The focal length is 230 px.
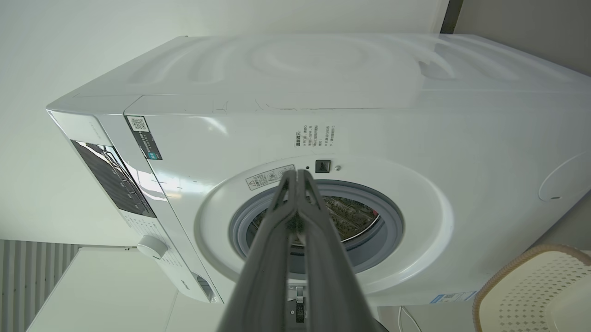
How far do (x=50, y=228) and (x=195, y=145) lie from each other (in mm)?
1669

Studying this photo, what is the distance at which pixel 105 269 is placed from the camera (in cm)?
126.7

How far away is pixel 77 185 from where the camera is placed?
1054 millimetres

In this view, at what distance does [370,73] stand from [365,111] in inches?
5.26

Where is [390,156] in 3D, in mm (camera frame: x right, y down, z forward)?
(126, -9, 299)

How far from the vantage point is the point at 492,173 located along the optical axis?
31.9cm

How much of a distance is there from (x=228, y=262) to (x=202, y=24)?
0.699m

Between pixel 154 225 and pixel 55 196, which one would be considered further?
pixel 55 196

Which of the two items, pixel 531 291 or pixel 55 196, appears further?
pixel 55 196

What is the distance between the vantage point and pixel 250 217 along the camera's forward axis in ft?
1.334

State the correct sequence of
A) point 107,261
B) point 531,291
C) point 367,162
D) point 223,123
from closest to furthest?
point 223,123
point 367,162
point 531,291
point 107,261

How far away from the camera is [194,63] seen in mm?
410

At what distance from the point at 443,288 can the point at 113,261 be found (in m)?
1.649

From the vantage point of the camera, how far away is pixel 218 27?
2.324 ft

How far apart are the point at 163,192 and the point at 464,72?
1.705 ft

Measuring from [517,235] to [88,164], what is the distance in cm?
76.0

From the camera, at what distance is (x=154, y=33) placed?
0.698 m

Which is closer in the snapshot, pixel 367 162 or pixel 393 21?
pixel 367 162

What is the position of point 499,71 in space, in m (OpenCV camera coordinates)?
(0.351, -0.158, 0.374)

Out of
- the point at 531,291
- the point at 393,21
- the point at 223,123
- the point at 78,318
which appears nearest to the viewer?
the point at 223,123

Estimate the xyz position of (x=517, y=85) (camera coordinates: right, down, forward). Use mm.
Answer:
(325, -114, 318)

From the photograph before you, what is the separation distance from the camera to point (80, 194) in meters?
1.094

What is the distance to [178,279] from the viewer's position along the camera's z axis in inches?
21.98
